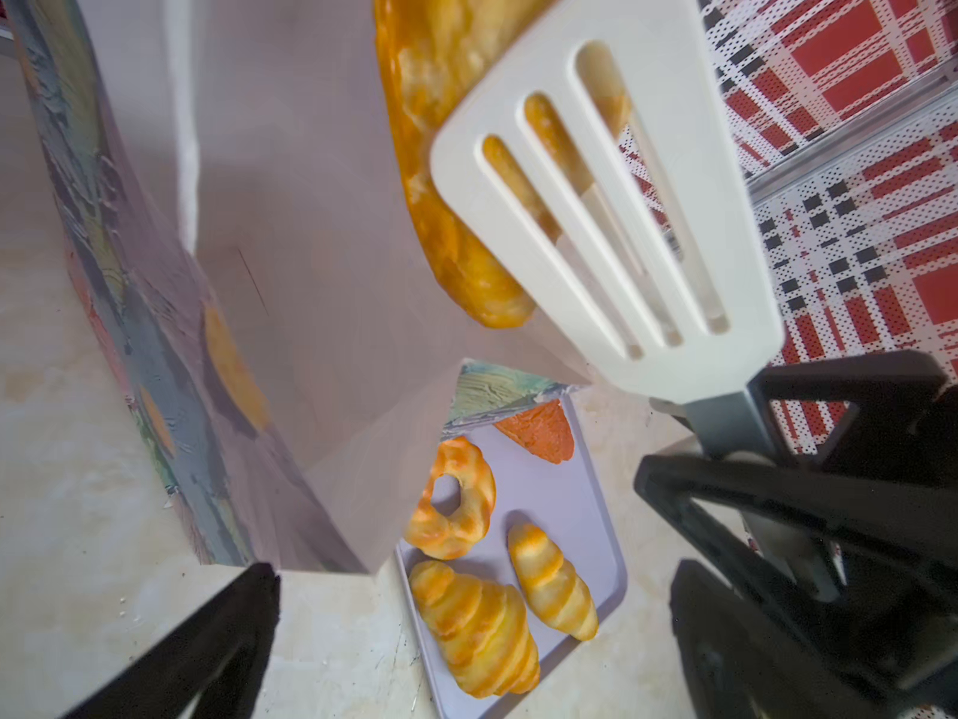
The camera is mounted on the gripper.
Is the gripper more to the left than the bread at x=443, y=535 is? no
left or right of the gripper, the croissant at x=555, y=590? right
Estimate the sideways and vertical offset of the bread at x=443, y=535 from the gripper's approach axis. left 0.9 inches; down 8.0 inches
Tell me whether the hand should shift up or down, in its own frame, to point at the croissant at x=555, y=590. down
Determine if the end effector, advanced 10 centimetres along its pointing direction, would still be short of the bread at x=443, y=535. yes
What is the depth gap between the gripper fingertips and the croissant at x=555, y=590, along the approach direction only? 7.6 inches
